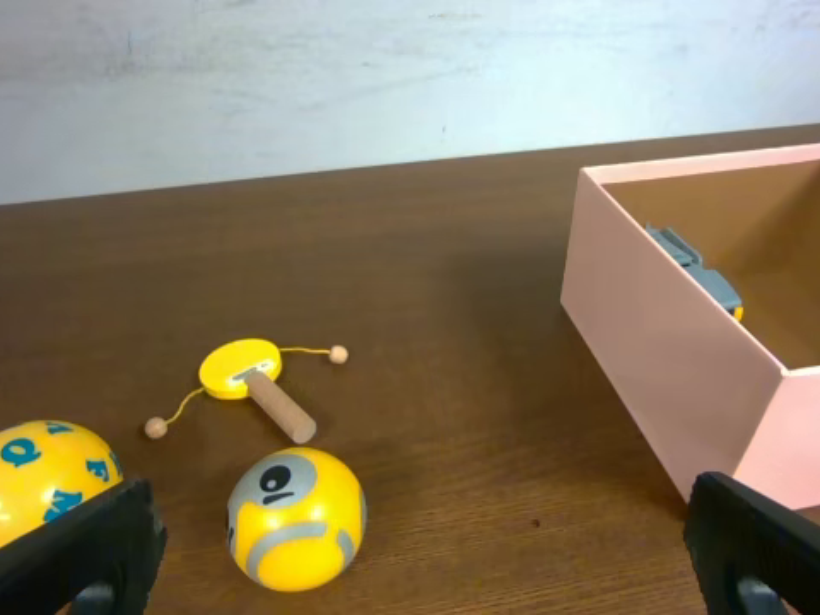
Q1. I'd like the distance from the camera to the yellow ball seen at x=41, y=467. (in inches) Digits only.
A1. 8.8

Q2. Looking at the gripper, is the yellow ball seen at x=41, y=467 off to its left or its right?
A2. left

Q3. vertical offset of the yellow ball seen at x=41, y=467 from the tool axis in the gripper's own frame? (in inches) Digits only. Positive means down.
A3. 3.3

